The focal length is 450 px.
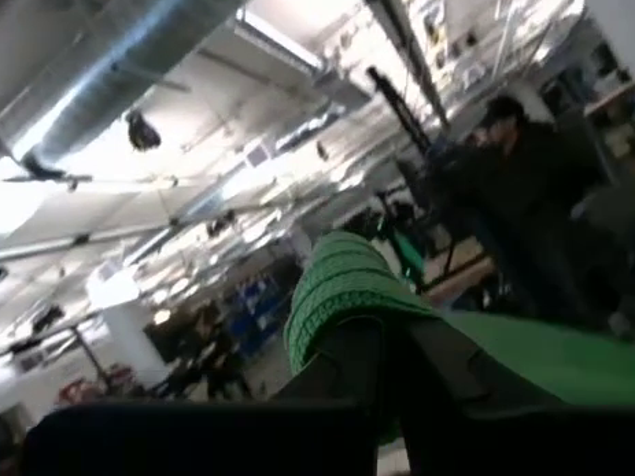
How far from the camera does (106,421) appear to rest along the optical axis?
36 mm

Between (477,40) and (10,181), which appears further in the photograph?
(477,40)

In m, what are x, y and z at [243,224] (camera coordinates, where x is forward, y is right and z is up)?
(5.480, -0.892, 0.166)

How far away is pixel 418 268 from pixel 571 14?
394.4 centimetres

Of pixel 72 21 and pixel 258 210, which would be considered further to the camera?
pixel 258 210

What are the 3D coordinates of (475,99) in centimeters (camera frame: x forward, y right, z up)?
(482.7, 175.7, 154.2)

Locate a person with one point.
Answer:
(530,181)

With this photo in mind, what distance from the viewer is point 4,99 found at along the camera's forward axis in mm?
2863

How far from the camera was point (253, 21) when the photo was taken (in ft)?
10.776

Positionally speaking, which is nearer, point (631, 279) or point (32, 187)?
point (631, 279)

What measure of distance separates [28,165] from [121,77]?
0.948 metres

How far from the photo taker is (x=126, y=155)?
407.2cm

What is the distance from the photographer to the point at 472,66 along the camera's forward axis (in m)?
4.810

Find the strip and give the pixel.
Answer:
(564, 365)

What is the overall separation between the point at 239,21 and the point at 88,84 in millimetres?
1111

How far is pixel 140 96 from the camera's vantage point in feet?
9.787

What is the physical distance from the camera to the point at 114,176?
4199 millimetres

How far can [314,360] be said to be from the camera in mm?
71

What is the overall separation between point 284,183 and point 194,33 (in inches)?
114.74
